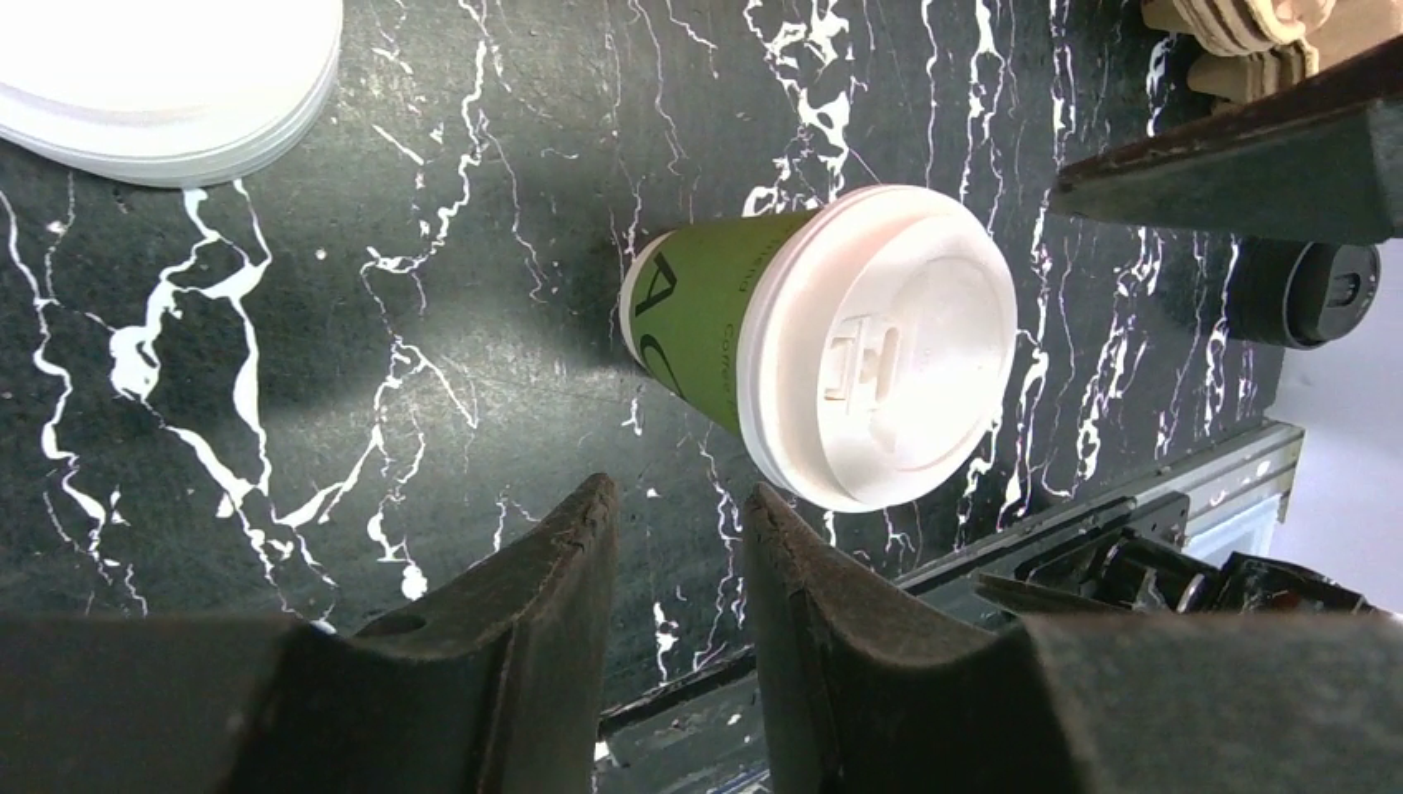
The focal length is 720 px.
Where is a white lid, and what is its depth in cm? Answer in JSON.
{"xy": [879, 331], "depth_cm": 17.5}
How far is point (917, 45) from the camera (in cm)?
31.4
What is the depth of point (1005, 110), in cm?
35.1
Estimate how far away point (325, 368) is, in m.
0.224
